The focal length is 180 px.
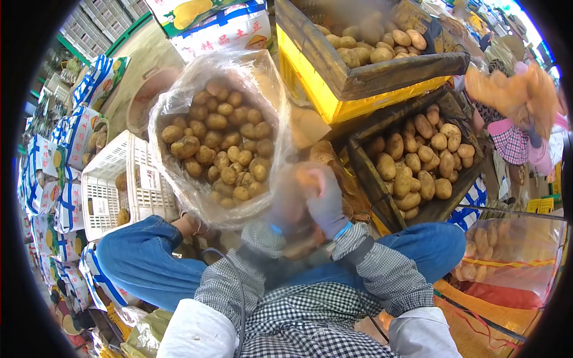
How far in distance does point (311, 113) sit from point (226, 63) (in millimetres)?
331

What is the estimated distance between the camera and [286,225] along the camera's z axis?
1.156ft

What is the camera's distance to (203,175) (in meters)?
0.662

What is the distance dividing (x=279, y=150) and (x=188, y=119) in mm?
459

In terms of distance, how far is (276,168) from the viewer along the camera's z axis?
441mm

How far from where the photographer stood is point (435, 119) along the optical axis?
598 millimetres

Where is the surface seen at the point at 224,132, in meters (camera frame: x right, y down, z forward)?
(-0.291, -0.184, 0.673)

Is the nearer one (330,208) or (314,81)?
(330,208)

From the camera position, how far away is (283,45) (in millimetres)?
521

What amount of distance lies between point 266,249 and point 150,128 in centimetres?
54.0

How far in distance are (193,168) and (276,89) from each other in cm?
39.1

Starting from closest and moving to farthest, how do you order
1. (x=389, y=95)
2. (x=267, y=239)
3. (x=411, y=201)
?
1. (x=267, y=239)
2. (x=389, y=95)
3. (x=411, y=201)

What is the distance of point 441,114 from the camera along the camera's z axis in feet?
2.126

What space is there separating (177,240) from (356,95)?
631 mm

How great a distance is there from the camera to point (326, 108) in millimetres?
482

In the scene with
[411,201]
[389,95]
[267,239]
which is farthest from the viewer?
[411,201]

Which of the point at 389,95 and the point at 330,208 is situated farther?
the point at 389,95

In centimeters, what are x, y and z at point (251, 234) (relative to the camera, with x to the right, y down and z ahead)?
(-8.4, 10.3, 32.2)

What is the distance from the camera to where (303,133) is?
1.677 feet

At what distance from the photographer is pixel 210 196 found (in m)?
0.619

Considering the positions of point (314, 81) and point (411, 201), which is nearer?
point (314, 81)

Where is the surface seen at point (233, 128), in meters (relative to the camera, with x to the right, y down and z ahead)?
(-0.257, -0.204, 0.696)

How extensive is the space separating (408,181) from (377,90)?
0.333 meters
